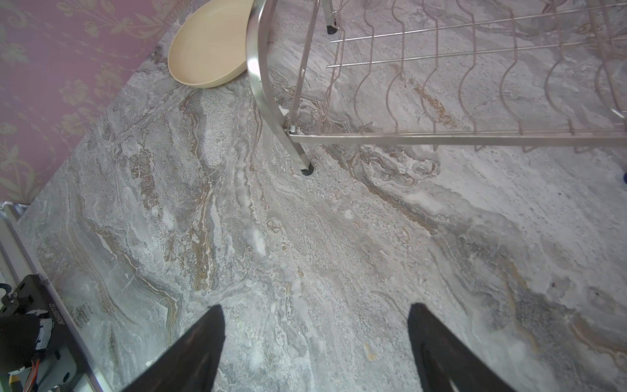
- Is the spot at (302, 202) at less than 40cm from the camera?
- Yes
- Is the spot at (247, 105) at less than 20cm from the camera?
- No
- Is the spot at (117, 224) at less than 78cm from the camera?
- Yes
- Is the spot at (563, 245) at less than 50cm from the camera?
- Yes
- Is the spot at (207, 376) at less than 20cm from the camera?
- Yes
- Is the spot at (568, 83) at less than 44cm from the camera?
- Yes
